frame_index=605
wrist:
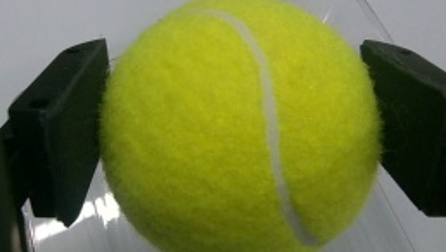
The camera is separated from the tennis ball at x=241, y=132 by 8 centimetres.
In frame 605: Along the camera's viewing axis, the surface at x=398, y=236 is 20 centimetres out.
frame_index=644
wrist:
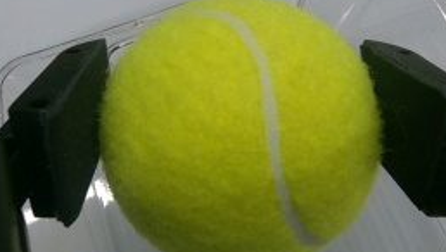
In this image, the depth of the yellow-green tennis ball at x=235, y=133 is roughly 8 centimetres.
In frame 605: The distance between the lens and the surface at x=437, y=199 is 9 centimetres.
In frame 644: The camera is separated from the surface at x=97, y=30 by 21 centimetres.
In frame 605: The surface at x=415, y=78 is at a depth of 9 centimetres.
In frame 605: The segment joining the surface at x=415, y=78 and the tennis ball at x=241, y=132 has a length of 4 centimetres.
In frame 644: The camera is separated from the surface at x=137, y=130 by 8 centimetres.
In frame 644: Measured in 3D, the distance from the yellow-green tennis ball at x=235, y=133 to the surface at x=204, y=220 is 2 centimetres.
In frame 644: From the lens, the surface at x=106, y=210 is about 18 centimetres away.
